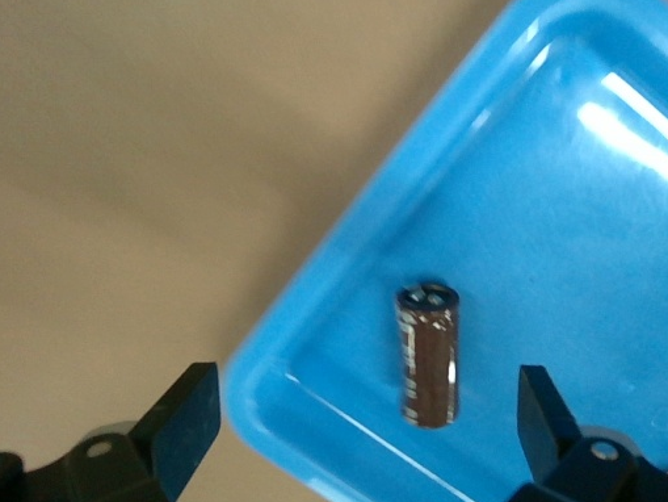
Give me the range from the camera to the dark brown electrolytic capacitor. 22.2 cm
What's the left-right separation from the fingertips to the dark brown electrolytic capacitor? 2.3 cm to the right
